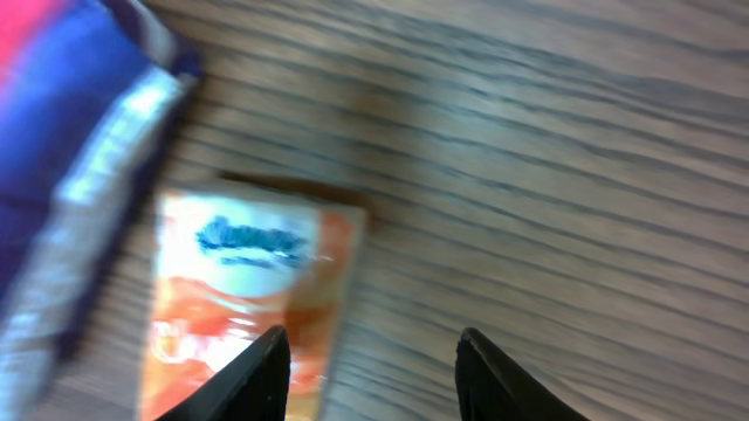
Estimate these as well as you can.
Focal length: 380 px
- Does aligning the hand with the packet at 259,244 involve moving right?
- No
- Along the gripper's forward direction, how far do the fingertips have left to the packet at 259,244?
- About 0.6in
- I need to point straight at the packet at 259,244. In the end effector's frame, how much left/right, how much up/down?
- Left by 1.1in and up by 0.8in
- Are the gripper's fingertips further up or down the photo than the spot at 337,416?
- Up
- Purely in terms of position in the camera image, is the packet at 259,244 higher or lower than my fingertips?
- Higher
